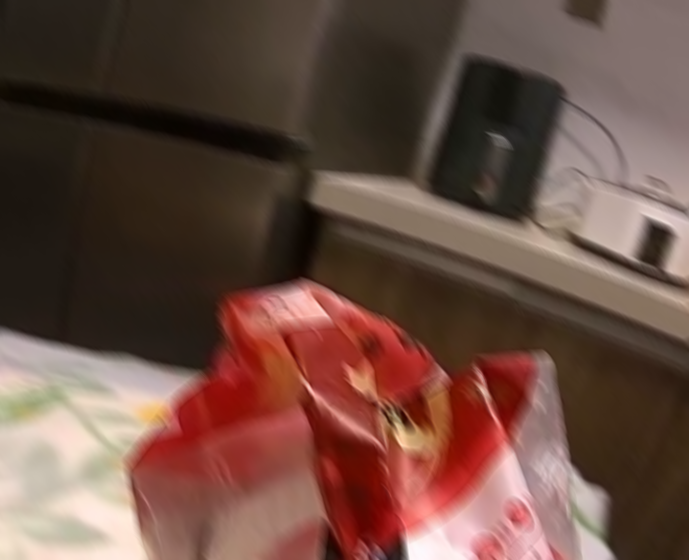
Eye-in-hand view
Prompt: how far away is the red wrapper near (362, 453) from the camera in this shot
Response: around 0.109 metres

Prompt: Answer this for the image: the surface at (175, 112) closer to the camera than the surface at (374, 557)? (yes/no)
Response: no

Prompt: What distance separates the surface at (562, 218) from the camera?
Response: around 1.307 metres

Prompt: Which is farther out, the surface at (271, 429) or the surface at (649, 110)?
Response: the surface at (649, 110)

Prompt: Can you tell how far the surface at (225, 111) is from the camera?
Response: around 0.896 metres

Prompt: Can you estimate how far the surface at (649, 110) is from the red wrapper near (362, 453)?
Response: around 1.437 metres

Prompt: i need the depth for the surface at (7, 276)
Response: around 1.111 metres

